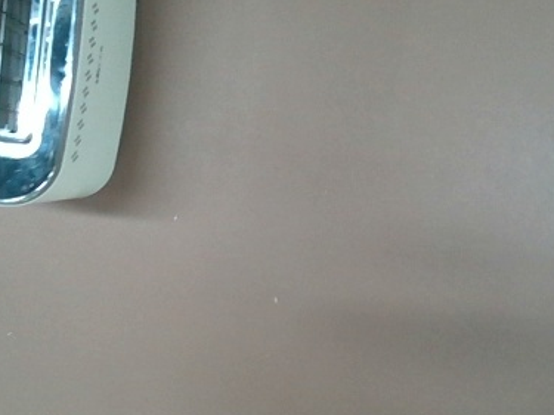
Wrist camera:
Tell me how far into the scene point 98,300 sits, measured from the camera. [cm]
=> Around 61 cm.
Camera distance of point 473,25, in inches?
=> Around 24 in.
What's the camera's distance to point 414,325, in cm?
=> Around 61 cm.
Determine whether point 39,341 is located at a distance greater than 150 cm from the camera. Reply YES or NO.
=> NO.
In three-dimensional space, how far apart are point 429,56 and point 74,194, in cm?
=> Around 38 cm.
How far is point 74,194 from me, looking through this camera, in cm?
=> Around 53 cm.
